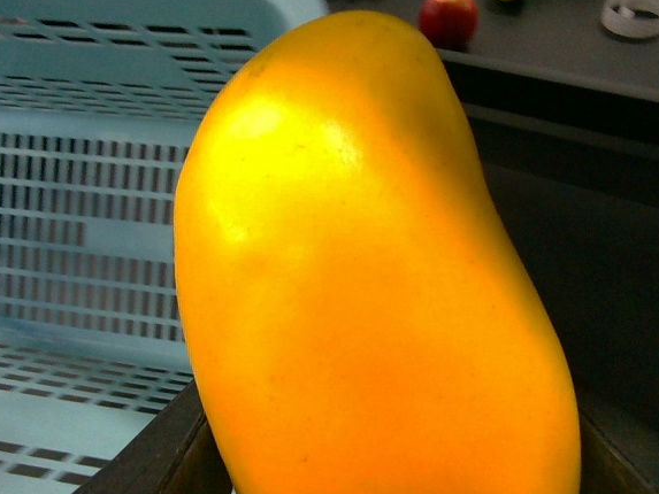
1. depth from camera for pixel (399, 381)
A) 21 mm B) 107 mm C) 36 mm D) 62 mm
D) 62 mm
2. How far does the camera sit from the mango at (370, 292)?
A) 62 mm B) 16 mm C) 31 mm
A) 62 mm
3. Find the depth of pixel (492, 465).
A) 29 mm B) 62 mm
B) 62 mm
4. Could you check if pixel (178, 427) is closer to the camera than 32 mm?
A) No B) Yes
A) No
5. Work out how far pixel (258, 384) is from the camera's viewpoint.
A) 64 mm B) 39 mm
A) 64 mm
